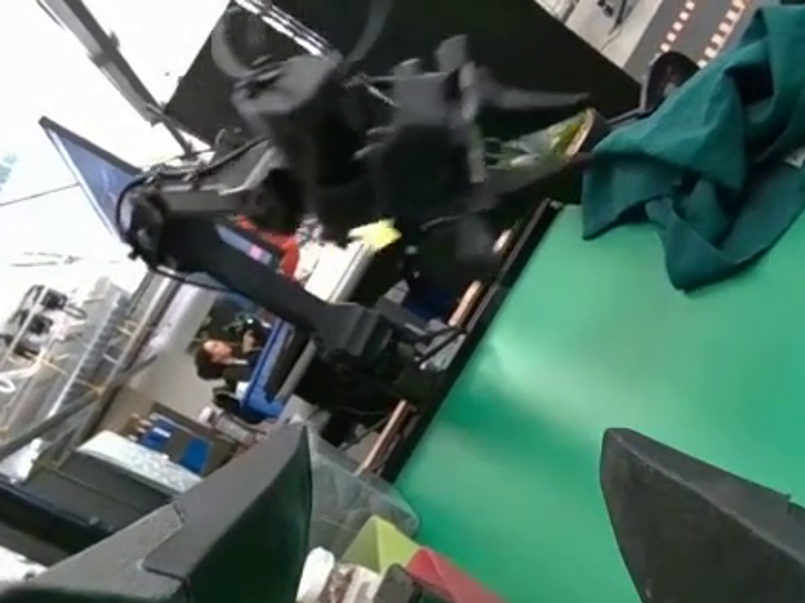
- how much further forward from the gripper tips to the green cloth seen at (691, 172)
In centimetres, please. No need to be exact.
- 34 centimetres
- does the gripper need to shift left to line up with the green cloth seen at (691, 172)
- no
